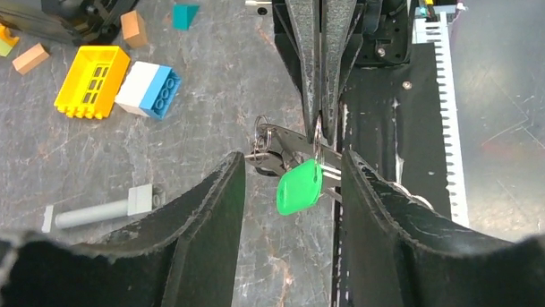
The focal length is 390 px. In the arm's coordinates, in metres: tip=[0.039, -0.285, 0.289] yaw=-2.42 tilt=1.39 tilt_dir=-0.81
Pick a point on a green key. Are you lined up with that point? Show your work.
Green key: pixel (300, 187)
Where the gripper would land if lowered straight down: (307, 188)
Gap right in the picture ~ -0.004 m
Gap up in the picture ~ 0.002 m
Picture right, in the arm's axes = (cos(yaw), sin(yaw)) = (cos(-2.42), sin(-2.42)) = (-0.751, -0.661)
Picture up, in the arm's axes = (-sin(yaw), cos(yaw)) = (0.661, -0.751)
Move = gap right * picture right + gap up * picture up = -0.004 * (-0.751, -0.661) + 0.002 * (0.661, -0.751) = (0.004, 0.001) m
New position = tip + move = (0.039, -0.285) + (0.004, 0.001) = (0.043, -0.284) m
Length of the move = sqrt(0.004**2 + 0.001**2) = 0.004 m
Lined up (within 0.02 m)? 0.004 < 0.02, so yes
